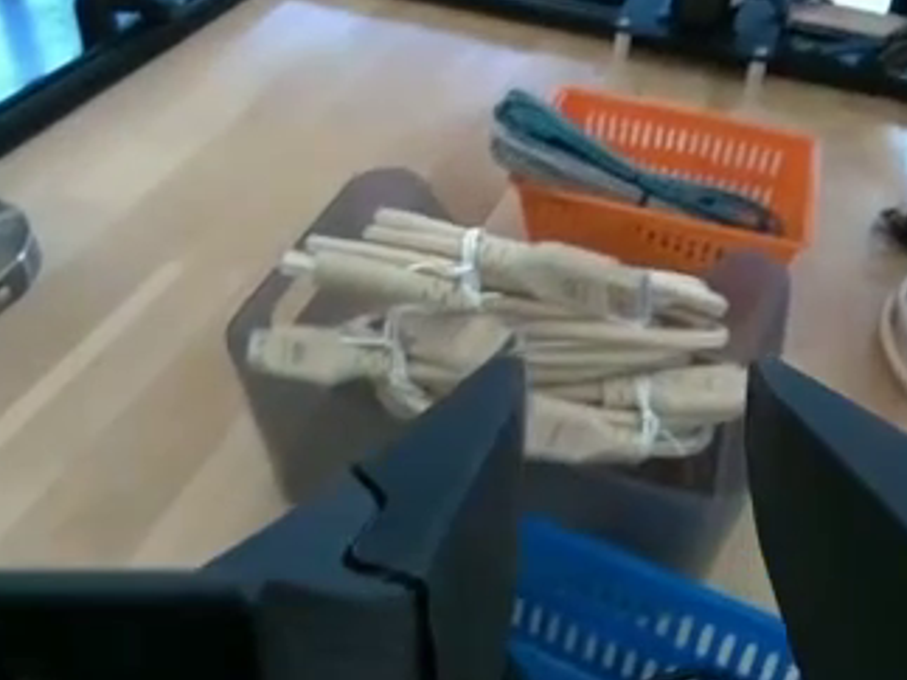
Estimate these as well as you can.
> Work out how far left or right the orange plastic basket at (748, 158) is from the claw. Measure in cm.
right by 10
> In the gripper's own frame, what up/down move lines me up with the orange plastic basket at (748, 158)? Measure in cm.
down by 8
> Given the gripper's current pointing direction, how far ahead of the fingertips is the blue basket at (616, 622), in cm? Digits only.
14
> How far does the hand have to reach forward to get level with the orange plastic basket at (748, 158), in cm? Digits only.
41
